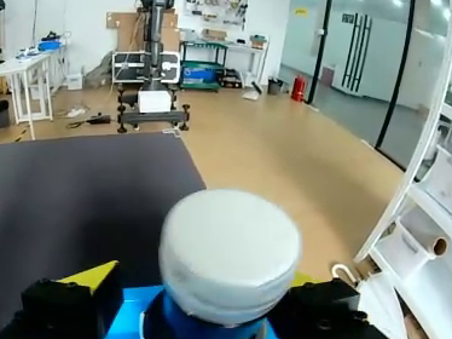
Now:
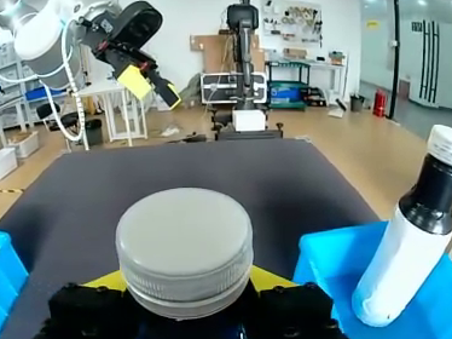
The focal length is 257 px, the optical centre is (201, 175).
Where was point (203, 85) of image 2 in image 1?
[114, 63]
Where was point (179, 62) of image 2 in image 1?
[94, 39]
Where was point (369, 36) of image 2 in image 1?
[295, 23]
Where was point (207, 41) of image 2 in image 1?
[124, 19]
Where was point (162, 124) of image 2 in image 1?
[69, 104]
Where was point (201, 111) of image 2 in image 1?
[109, 91]
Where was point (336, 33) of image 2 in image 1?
[261, 17]
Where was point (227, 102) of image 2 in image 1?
[135, 81]
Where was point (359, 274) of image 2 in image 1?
hidden
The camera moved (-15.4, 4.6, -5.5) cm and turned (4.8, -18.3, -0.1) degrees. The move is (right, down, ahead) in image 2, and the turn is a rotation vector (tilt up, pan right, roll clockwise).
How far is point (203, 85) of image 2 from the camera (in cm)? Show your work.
In image 1: (114, 63)
Lens distortion: too large to triangulate
Depth by eye ≈ 339.5 cm
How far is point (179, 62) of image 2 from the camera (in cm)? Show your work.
In image 1: (94, 39)
Lens distortion: too large to triangulate
Depth by eye ≈ 382.7 cm
